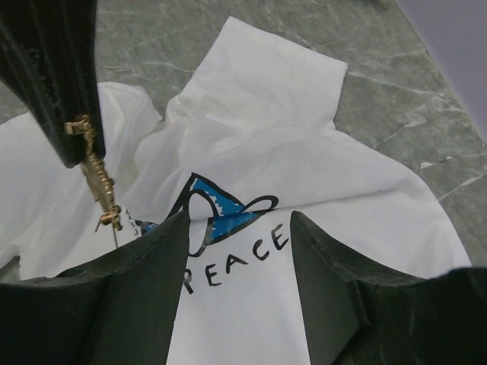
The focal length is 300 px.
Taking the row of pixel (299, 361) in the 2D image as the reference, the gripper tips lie above it.
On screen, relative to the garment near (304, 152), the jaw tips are lower.
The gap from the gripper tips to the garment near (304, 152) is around 22.7 centimeters.
